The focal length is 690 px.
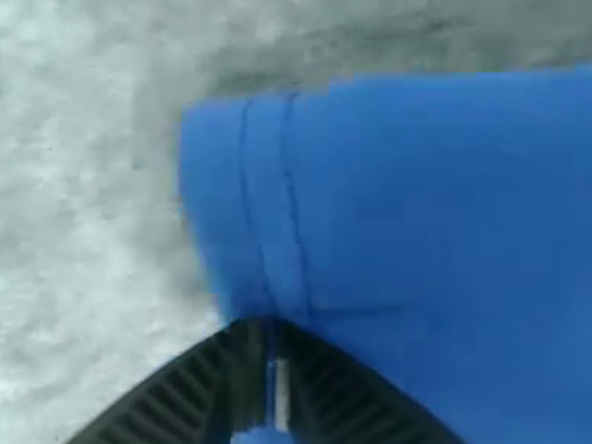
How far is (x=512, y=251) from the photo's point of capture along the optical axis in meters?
0.118

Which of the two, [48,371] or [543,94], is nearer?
[543,94]

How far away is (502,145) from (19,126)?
82mm

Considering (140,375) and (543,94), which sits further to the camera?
(140,375)

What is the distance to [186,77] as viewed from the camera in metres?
0.118

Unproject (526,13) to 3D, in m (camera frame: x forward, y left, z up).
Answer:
(0.115, -0.038, 0.035)

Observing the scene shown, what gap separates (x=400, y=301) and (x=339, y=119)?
0.034m

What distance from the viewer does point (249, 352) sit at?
117mm

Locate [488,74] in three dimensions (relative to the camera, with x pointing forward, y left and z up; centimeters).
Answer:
(11.4, -3.2, 2.4)

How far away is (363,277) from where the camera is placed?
121 millimetres

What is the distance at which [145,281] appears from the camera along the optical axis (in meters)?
0.128

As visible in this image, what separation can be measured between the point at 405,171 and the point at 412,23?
0.081ft

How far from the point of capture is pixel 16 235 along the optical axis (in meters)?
0.126

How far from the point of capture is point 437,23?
4.54 inches

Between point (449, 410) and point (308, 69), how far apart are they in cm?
6.6

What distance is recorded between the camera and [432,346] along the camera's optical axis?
0.124m

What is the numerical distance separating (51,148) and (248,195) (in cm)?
3.6

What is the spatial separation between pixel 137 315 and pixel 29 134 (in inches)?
1.48

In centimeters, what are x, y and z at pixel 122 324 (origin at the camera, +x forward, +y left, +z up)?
(13.0, 3.2, -1.9)

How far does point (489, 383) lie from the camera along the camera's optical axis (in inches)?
4.90
